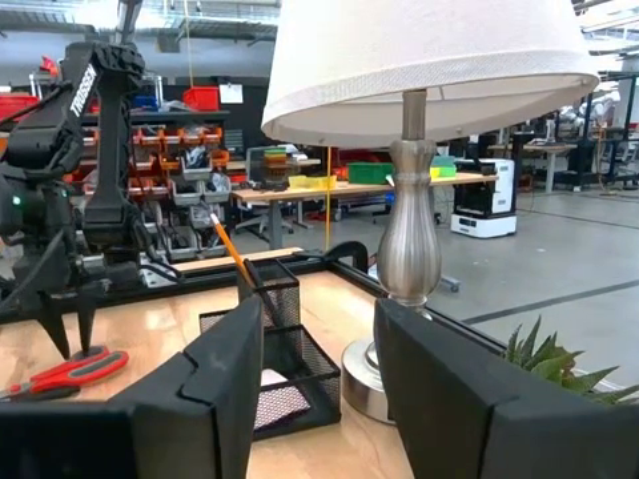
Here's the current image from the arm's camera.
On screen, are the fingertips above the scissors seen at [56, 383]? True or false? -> True.
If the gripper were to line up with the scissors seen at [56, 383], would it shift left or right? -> left
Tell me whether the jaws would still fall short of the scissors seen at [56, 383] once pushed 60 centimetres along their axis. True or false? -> False.
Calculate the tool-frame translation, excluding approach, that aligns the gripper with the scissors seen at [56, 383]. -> Left: 24.6 centimetres / down: 24.8 centimetres.
